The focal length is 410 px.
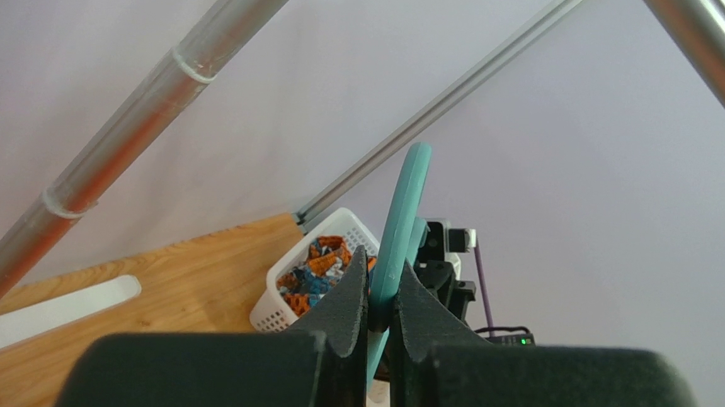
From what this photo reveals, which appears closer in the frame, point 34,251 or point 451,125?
point 34,251

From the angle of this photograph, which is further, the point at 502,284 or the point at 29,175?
the point at 502,284

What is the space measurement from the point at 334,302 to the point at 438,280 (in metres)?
0.246

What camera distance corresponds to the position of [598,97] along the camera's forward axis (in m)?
0.686

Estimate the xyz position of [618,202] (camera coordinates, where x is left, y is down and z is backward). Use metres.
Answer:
(-0.448, -0.002, -0.689)

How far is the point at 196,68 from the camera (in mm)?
190

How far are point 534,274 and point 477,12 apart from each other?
480 mm

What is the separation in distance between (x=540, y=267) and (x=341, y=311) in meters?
0.750

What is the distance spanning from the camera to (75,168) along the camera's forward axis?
0.223 metres

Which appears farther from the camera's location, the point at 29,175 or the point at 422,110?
the point at 422,110

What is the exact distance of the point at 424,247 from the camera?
0.393 metres

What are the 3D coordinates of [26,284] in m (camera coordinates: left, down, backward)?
(0.349, 0.084, -0.439)

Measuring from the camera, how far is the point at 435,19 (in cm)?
47.4

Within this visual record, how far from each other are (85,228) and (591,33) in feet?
2.582

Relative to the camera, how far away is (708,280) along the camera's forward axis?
646 mm

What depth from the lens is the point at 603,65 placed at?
2.229 ft

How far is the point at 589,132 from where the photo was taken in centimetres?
69.7

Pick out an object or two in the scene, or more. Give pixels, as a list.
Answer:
- teal hanger [405,211]
